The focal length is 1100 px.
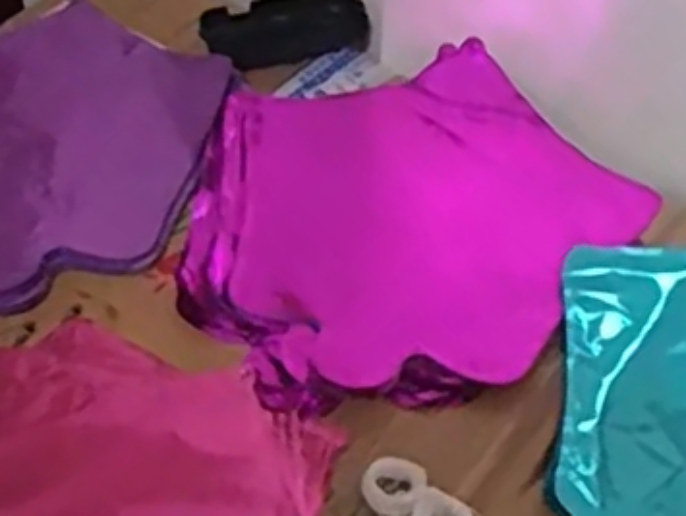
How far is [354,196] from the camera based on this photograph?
640 millimetres

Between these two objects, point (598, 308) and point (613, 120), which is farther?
point (613, 120)

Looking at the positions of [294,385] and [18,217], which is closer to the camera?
[294,385]

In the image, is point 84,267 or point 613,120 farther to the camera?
point 613,120

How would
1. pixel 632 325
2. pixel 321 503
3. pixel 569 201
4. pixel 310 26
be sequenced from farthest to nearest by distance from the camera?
pixel 310 26 > pixel 569 201 > pixel 632 325 > pixel 321 503

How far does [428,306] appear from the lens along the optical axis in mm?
579

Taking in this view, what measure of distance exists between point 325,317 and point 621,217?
0.588 feet

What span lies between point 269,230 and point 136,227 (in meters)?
0.08

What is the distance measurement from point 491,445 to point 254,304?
0.469 feet

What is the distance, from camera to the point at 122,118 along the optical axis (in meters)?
0.69

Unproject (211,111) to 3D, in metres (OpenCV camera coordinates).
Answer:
(-0.084, -0.094, 0.700)

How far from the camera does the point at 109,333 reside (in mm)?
584

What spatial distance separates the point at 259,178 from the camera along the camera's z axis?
0.65 metres

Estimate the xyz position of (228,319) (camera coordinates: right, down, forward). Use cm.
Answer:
(-6.1, 3.3, 58.2)

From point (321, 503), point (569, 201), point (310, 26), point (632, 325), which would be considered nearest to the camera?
point (321, 503)

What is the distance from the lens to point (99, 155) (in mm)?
667

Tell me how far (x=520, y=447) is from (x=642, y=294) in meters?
0.11

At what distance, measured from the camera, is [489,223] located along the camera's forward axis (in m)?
0.63

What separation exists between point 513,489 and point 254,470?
122 millimetres

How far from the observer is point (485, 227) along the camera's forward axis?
0.62m

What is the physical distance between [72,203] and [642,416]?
0.33 m

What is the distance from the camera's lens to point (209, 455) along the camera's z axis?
0.53m

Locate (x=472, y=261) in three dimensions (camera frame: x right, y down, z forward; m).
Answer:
(0.069, 0.002, 0.602)
